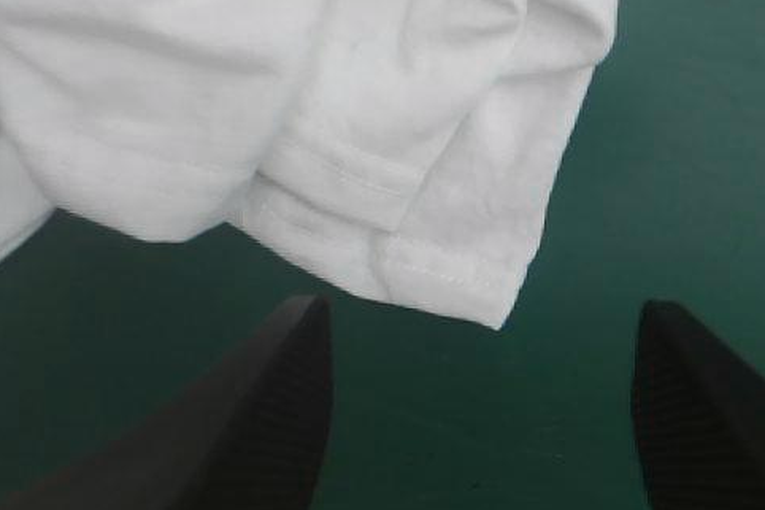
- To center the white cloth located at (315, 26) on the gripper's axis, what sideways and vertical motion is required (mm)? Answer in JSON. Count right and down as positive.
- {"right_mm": -42, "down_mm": -33}
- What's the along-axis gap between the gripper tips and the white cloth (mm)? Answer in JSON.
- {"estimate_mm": 91}
